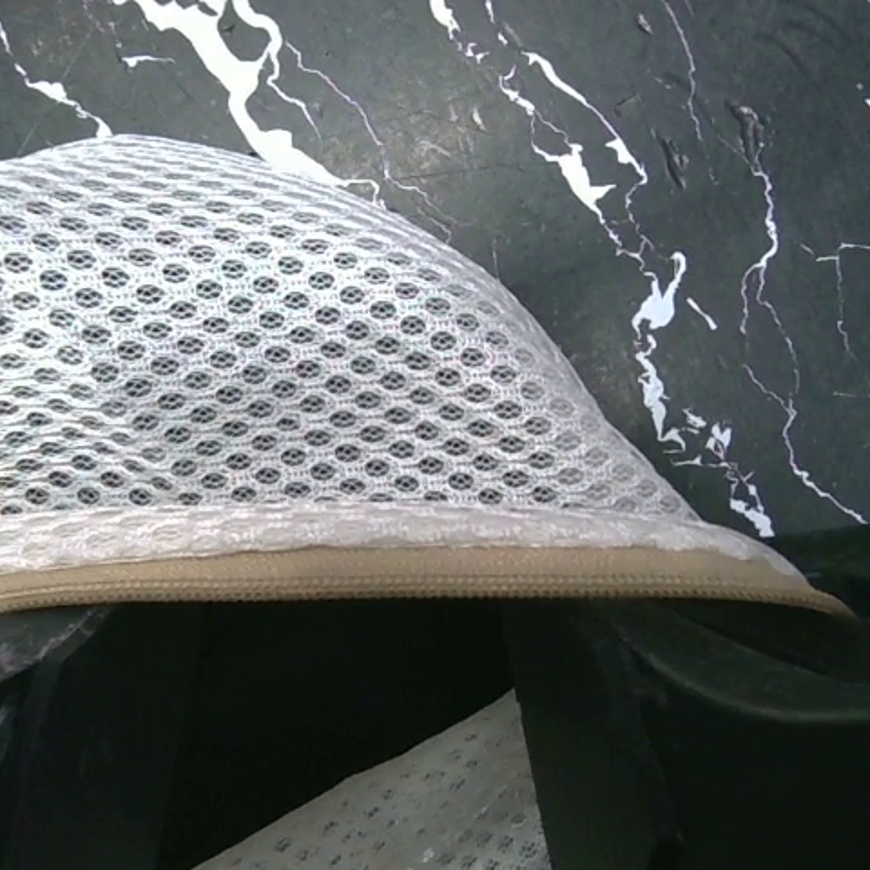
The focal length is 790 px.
How big is the sideways gap from the hand to the tan zipper located at <403, 571>, and which way? A rough figure will do.
Right: 8 mm.
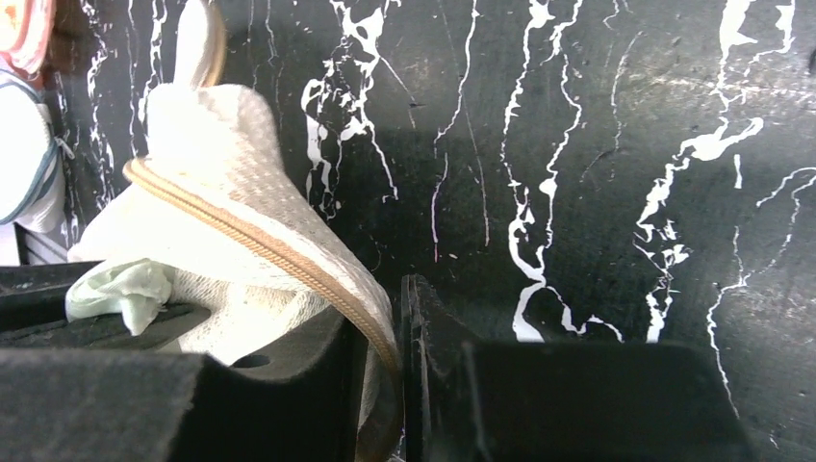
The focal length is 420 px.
How big is the sideways gap from the hand to the tan zipper located at <242, 231>, and which way?
A. left: 32 mm B. right: 32 mm
A. left: 32 mm
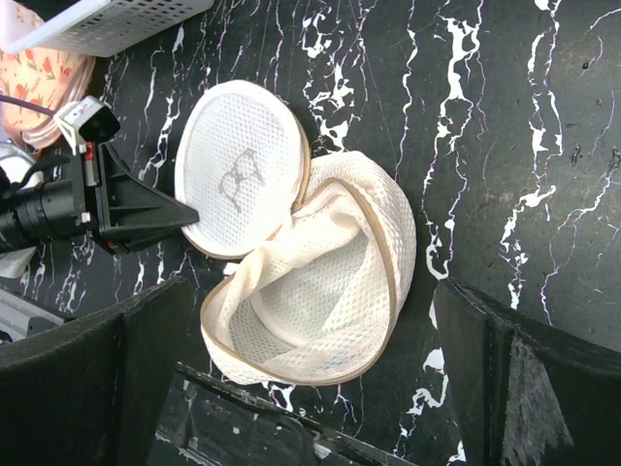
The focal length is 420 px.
How big is the sideways gap from the hand to the white basket located at <99, 26>, and which way?
A. right: 229 mm B. left: 229 mm
B. left: 229 mm
